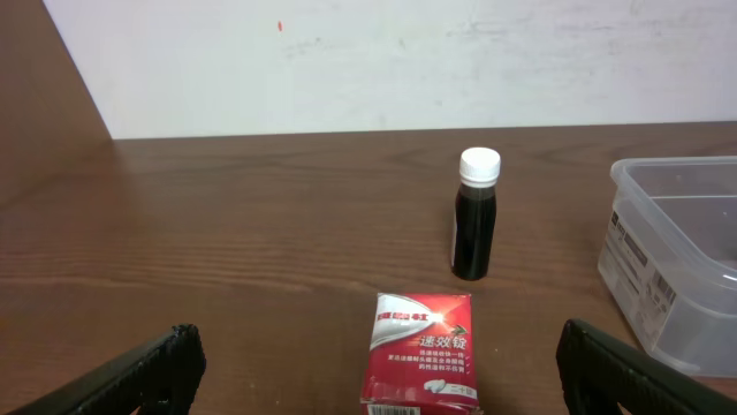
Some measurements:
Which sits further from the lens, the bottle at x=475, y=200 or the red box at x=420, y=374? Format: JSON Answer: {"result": "bottle"}
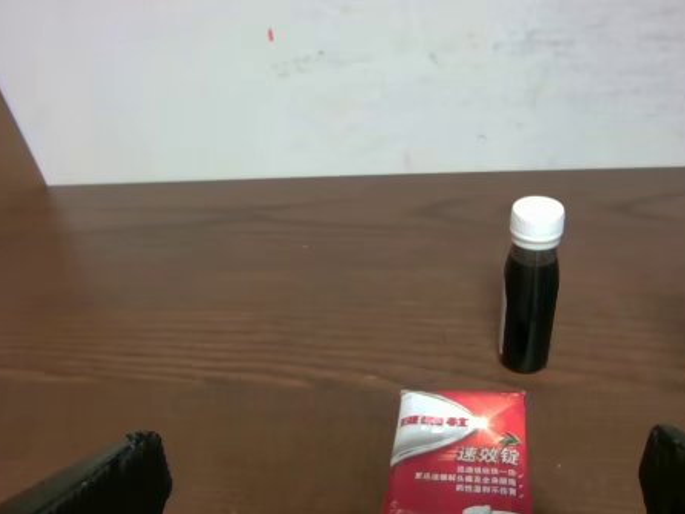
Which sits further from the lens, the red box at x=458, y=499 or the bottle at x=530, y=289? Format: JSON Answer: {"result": "bottle"}
